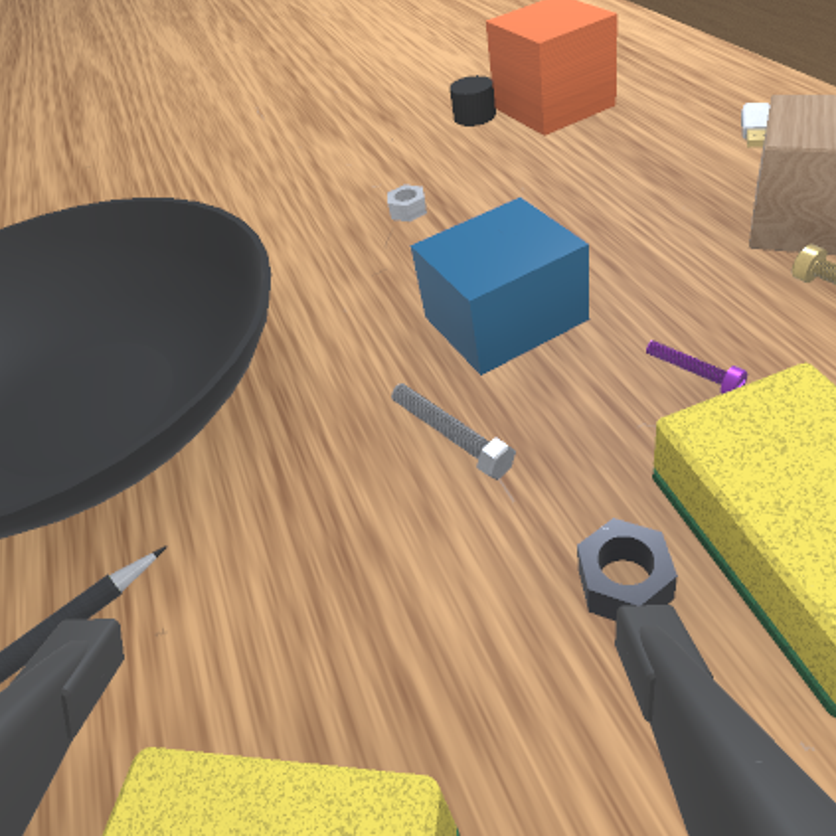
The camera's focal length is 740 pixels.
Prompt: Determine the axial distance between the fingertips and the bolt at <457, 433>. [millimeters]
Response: Something like 151 millimeters.

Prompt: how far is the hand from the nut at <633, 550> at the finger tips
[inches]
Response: It measures 5.2 inches.

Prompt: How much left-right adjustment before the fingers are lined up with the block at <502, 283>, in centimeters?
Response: Should be 3.7 centimeters right.

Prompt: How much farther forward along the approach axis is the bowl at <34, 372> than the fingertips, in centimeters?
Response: The bowl at <34, 372> is 22.8 centimeters ahead.

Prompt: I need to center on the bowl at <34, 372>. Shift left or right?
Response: Left, that's it.

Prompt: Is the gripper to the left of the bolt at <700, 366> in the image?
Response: yes

